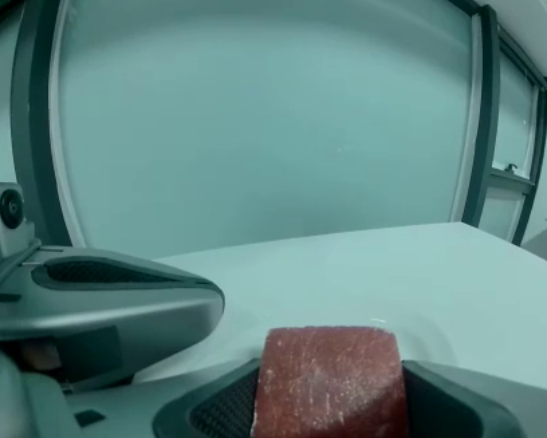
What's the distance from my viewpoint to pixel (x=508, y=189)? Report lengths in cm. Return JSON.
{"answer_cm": 83.7}
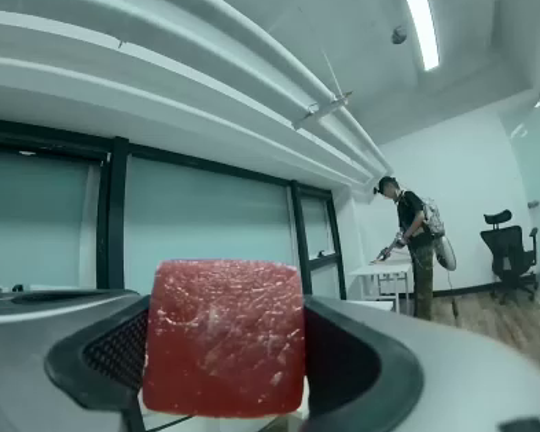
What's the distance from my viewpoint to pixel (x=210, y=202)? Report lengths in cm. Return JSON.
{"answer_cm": 144.0}
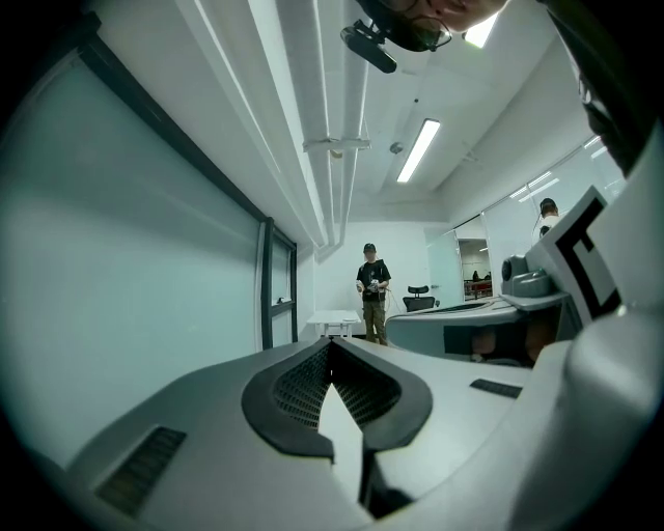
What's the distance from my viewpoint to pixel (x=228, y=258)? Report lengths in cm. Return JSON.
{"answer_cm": 94.4}
